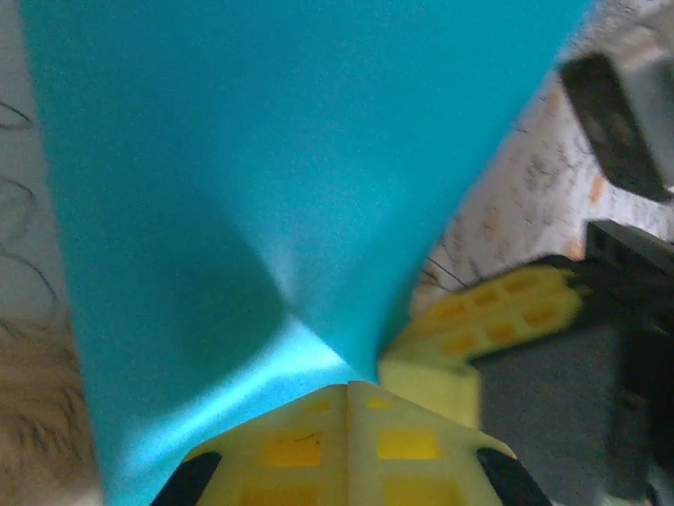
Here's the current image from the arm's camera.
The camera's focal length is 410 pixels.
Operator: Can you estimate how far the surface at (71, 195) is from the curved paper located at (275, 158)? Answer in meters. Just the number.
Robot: 0.041
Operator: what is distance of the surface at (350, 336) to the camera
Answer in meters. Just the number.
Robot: 0.124
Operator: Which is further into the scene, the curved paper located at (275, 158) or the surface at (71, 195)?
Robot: curved paper located at (275, 158)
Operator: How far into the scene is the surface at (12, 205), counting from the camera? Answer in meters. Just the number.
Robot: 0.064
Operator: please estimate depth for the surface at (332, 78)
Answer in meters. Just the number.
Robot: 0.100
